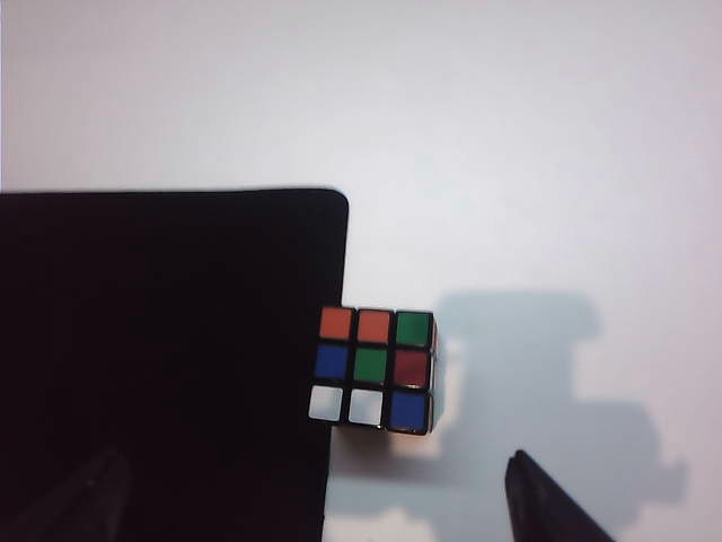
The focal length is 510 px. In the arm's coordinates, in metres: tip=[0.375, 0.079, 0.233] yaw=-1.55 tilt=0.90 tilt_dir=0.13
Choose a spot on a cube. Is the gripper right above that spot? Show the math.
Cube: pixel (372, 381)
Going straight down, the gripper lands at: (406, 460)
Offset right in the picture ≈ -0.011 m
Offset up in the picture ≈ 0.035 m
Picture right, in the arm's axes = (cos(yaw), sin(yaw)) = (cos(-1.55), sin(-1.55)) = (0.021, -1.000)
Picture up, in the arm's axes = (-sin(yaw), cos(yaw)) = (1.000, 0.021)
Move = offset right × picture right + offset up × picture up = -0.011 × (0.021, -1.000) + 0.035 × (1.000, 0.021) = (0.035, 0.012) m
Target = tip + move = (0.375, 0.079) + (0.035, 0.012) = (0.410, 0.091) m
Length of the move = √(0.035² + 0.012²) = 0.037 m
Lined up (within 0.02 m)? 0.037 ≥ 0.02, so no
